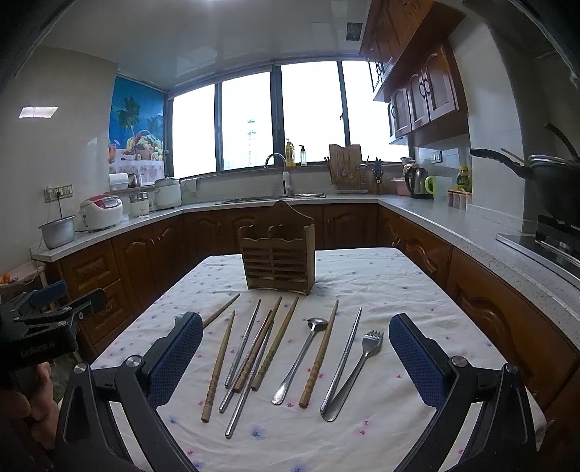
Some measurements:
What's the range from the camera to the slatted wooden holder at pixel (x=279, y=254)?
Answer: 0.44 metres.
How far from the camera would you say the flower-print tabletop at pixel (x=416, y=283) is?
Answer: 0.44 metres.
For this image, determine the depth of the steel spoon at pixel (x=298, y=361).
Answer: 0.27 metres.
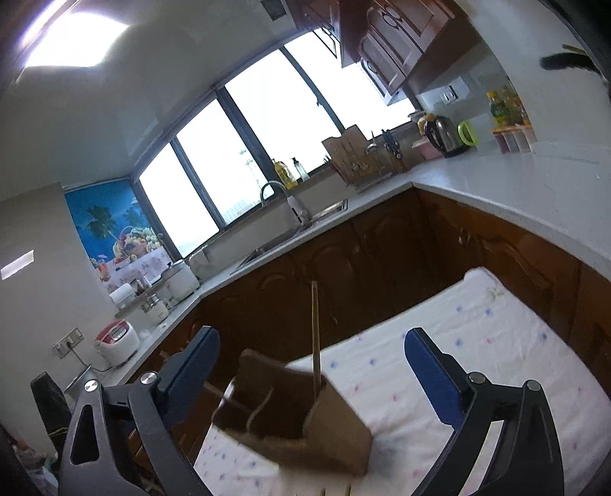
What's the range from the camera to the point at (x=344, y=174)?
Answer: 1.39 metres.
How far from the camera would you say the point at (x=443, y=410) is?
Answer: 0.06 metres.
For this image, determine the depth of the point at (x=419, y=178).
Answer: 0.93 metres.
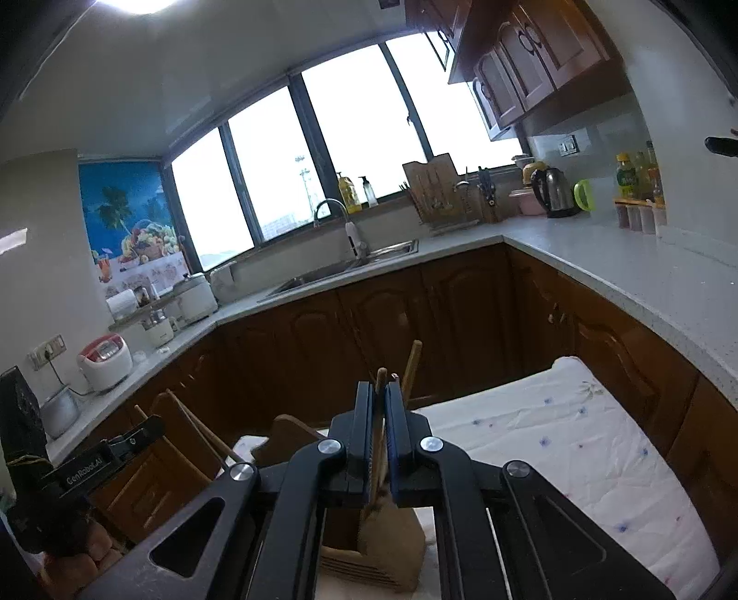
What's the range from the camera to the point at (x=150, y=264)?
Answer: 1.57 metres.
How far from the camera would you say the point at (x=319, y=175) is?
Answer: 1.68 metres.
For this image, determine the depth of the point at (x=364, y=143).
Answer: 1.59 metres.
